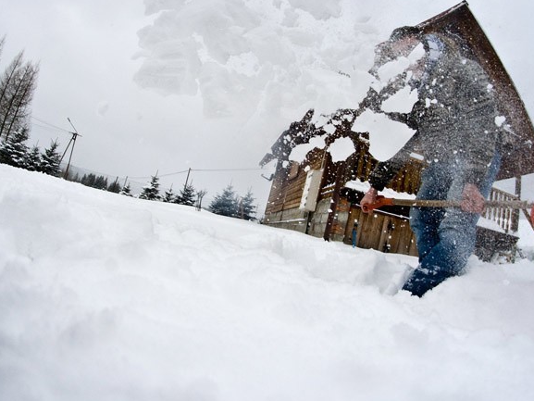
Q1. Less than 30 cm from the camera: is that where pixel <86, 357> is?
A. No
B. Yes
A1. A.

